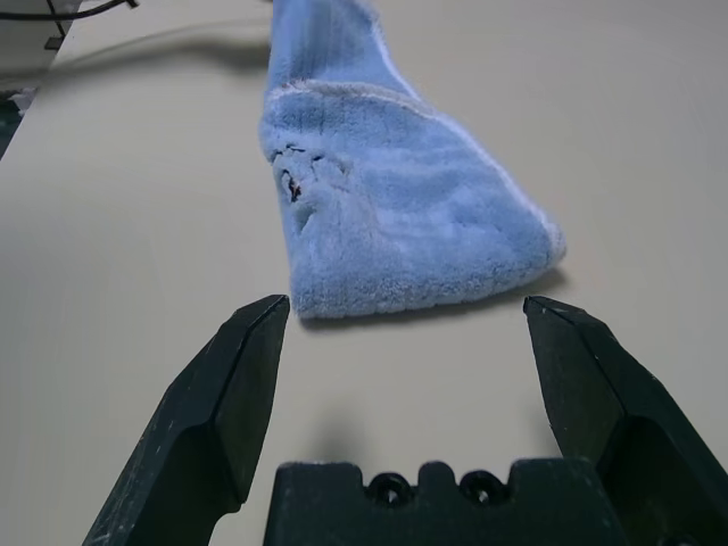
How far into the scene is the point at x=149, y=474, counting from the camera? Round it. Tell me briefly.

Along the camera's viewing axis, the point at x=149, y=474 is 6 cm out.

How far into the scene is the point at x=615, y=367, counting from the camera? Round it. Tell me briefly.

Along the camera's viewing axis, the point at x=615, y=367 is 8 cm out.

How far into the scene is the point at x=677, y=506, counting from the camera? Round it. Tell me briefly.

Along the camera's viewing axis, the point at x=677, y=506 is 6 cm out.

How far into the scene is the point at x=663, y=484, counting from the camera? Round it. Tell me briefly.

Along the camera's viewing axis, the point at x=663, y=484 is 7 cm out.

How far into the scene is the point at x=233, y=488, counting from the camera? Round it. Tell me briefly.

Along the camera's viewing axis, the point at x=233, y=488 is 8 cm out.

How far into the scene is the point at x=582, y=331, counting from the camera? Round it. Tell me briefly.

Along the camera's viewing axis, the point at x=582, y=331 is 9 cm out.

